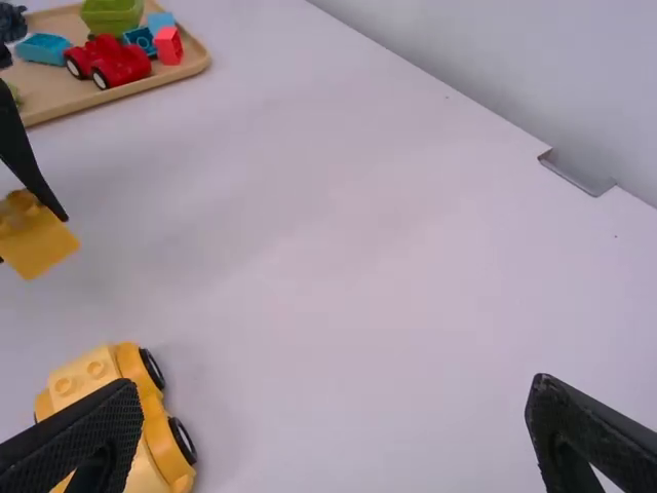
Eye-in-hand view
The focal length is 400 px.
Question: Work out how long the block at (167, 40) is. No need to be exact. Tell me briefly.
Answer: About 4 centimetres, I think.

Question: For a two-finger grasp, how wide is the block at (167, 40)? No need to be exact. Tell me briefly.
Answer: Maybe 3 centimetres.

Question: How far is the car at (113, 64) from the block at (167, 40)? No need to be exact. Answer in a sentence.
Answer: That's roughly 7 centimetres.

